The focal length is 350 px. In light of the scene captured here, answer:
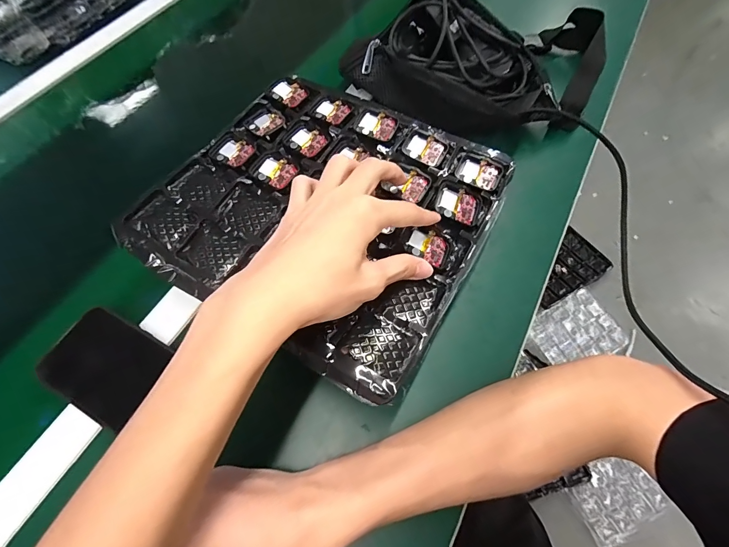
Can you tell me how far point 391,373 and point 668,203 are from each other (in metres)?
1.470

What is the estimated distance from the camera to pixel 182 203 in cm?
33.3

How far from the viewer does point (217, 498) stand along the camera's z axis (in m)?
0.225

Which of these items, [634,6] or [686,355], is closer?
[634,6]

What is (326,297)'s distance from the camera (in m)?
0.214

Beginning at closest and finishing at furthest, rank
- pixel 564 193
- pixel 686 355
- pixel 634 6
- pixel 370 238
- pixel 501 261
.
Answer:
pixel 370 238, pixel 501 261, pixel 564 193, pixel 634 6, pixel 686 355

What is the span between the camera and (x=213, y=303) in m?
0.200

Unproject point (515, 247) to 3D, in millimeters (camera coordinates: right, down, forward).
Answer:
(170, -30, 391)

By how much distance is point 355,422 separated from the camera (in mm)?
309

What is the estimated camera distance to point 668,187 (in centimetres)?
122.3

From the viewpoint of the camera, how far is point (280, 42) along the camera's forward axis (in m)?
1.495

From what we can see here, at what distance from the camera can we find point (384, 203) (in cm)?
24.1

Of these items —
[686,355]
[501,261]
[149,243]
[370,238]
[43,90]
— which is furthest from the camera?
[686,355]

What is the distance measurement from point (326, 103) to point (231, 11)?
2.161 ft

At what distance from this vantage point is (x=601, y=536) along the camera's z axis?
82.7 centimetres

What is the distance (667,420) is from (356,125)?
1.171 feet

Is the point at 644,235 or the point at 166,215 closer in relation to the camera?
the point at 166,215

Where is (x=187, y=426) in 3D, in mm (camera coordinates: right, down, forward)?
(-85, 73, 167)

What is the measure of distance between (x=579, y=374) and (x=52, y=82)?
0.842m

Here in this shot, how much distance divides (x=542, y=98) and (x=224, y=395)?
0.469 meters

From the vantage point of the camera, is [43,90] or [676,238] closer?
[43,90]

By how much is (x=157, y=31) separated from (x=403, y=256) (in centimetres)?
78.9

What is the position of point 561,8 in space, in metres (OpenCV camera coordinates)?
(0.489, -0.656, 0.863)
